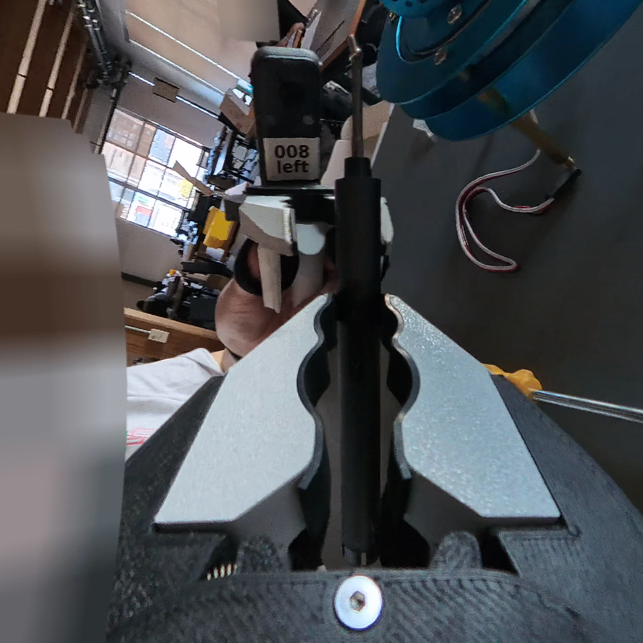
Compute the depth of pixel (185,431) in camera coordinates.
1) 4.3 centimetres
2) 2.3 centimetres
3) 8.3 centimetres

3) 8.3 centimetres

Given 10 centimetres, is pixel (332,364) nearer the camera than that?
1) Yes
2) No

2) No

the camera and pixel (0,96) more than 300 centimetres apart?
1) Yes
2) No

1) Yes

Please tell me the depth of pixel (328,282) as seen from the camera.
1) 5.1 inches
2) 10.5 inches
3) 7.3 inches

2) 10.5 inches

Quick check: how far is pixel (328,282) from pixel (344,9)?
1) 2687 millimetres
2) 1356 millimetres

1) 2687 millimetres

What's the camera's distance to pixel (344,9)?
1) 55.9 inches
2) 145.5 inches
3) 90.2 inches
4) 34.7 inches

3) 90.2 inches

